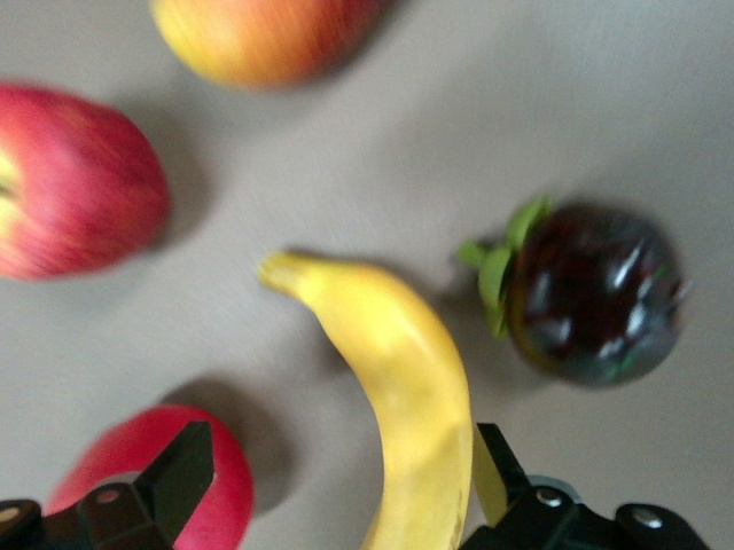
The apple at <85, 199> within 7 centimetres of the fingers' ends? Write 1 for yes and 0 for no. 0
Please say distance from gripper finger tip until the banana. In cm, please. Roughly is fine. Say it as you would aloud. four centimetres
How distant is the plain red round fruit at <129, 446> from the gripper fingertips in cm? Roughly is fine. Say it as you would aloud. eight centimetres
